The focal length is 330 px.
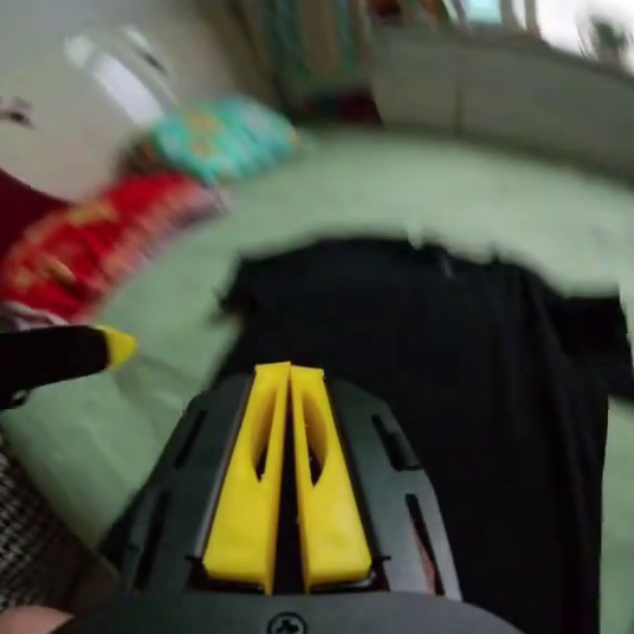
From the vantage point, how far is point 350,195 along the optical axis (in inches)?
33.98

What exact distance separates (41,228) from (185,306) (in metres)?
0.544

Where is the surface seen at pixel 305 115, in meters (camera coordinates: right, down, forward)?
(-0.050, -1.142, 1.723)

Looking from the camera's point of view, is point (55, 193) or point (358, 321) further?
point (55, 193)

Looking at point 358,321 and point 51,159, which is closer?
point 358,321

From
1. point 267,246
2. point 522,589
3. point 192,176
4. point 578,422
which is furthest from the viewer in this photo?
point 192,176

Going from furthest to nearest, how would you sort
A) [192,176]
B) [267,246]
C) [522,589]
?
[192,176]
[267,246]
[522,589]

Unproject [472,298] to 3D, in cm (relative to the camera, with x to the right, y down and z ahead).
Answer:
(24.9, -3.6, 50.5)

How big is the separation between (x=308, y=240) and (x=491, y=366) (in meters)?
0.418

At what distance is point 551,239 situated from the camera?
0.666 meters

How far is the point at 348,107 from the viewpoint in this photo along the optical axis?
1.581 meters

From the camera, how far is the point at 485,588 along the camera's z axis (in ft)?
0.750

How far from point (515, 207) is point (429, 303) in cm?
52.1

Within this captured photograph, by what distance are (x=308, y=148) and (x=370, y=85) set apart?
0.609 meters

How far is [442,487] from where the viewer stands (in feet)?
1.026

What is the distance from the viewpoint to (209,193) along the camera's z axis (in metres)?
0.901

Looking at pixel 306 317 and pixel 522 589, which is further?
pixel 306 317

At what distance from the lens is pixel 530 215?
2.454ft

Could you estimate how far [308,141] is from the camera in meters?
1.318

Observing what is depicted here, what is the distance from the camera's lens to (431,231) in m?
0.695

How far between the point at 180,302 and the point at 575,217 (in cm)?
102.7

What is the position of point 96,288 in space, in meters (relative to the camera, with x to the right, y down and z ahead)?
(-0.493, -0.084, 0.654)

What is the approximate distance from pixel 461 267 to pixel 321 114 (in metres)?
1.523
